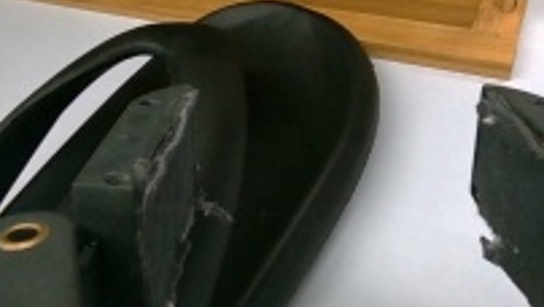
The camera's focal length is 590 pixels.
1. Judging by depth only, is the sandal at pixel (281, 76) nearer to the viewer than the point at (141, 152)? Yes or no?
no
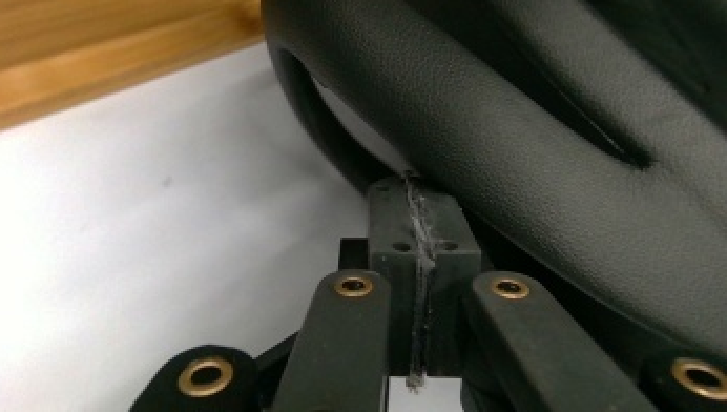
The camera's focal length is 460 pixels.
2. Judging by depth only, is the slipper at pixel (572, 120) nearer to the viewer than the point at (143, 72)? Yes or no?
yes
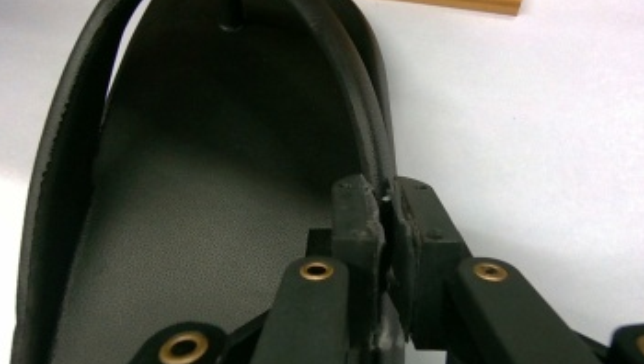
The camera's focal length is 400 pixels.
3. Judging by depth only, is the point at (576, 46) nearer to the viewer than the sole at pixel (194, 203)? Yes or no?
no
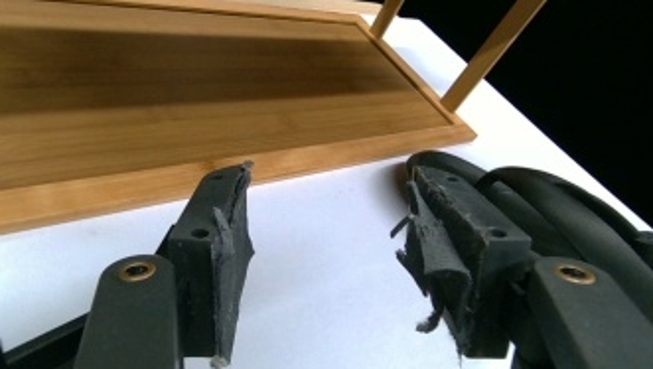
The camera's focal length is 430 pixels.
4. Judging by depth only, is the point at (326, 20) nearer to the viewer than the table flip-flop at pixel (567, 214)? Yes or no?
no
